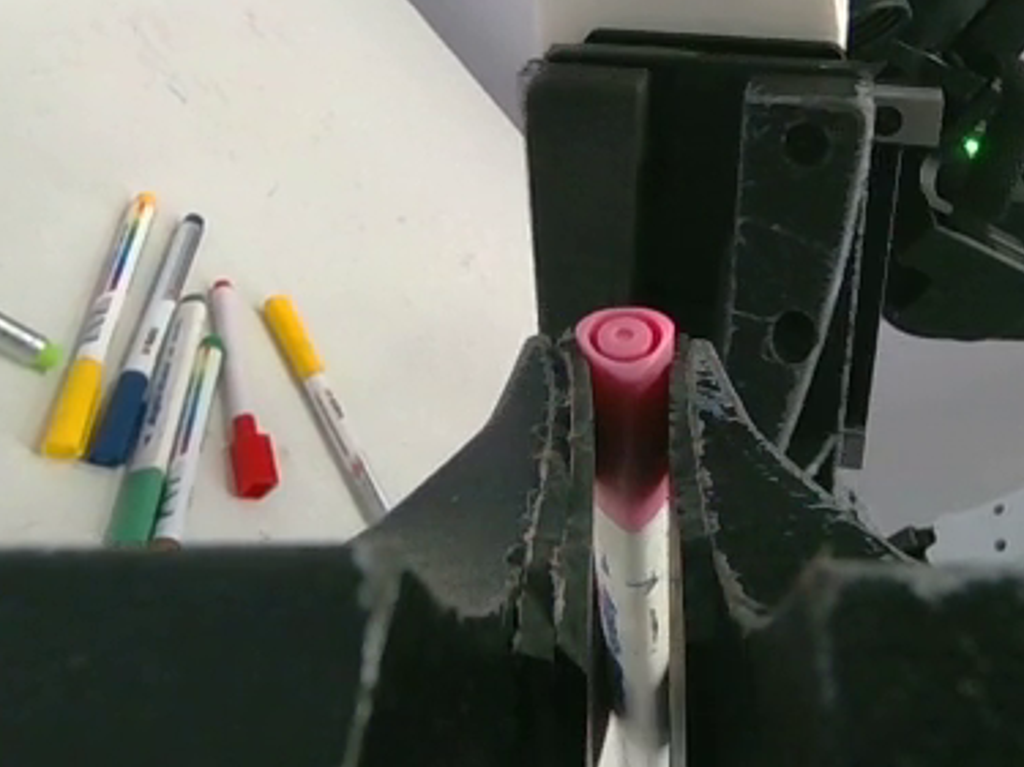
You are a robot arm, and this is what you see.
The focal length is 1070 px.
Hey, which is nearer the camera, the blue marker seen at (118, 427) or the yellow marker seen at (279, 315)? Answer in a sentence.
It looks like the blue marker is nearer.
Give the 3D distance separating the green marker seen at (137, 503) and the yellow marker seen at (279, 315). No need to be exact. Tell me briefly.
About 5 inches, straight-line.
